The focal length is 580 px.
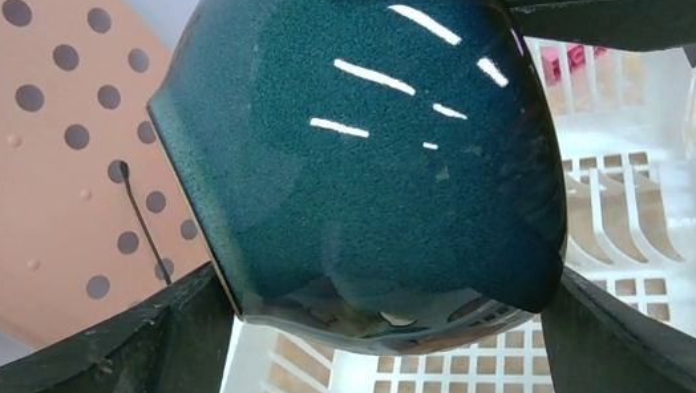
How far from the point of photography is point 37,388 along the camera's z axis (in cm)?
7.2

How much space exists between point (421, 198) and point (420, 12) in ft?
0.111

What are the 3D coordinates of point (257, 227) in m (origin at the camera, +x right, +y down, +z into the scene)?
(-0.017, 0.006, 0.112)

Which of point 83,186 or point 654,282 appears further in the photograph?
point 83,186

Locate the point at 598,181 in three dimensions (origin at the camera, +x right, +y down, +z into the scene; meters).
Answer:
(0.207, -0.013, 0.461)

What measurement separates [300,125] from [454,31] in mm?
33

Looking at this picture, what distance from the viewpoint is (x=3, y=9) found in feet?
1.373

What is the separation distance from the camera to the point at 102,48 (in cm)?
47.7

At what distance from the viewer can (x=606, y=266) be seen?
1.351 ft

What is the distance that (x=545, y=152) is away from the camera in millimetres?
109

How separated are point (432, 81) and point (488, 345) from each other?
13.98 inches

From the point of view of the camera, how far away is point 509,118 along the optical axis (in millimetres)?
104

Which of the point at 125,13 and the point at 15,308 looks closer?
the point at 15,308

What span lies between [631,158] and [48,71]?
0.469 metres

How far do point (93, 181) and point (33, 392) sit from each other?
436 millimetres

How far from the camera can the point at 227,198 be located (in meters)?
0.113

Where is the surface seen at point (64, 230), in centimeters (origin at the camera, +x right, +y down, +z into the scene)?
(-21.8, 2.6, 45.6)

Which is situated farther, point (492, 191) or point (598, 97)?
point (598, 97)

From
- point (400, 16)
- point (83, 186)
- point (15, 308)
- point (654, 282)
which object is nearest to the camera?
point (400, 16)

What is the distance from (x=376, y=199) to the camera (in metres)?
0.105

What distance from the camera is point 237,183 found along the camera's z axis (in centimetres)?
11.1

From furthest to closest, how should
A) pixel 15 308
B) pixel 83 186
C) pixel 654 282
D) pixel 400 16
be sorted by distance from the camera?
pixel 83 186
pixel 15 308
pixel 654 282
pixel 400 16

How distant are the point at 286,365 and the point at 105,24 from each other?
0.310m
